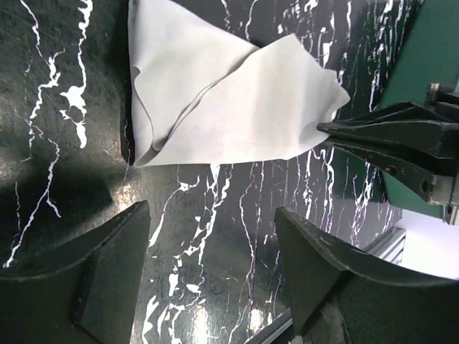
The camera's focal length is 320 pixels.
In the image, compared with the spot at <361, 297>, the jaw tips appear higher.
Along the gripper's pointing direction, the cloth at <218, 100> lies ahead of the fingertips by 73mm.
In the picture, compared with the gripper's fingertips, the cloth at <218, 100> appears higher.
